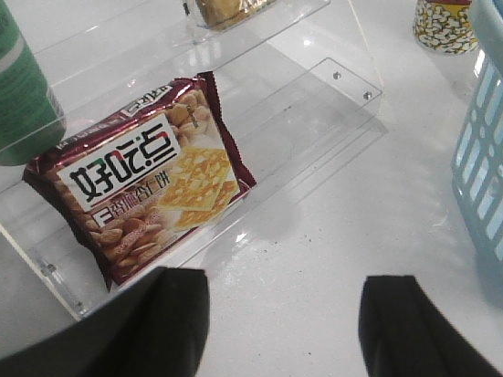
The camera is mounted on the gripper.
**Does the dark brown snack packet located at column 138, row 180 come in narrower than 180mm?**
Yes

**Is the green bottle positioned on the right or on the left of the dark brown snack packet, as seen in the image?**
Left

**As seen in the frame, should the dark brown snack packet be carried up or down to reach the green bottle?**
Up

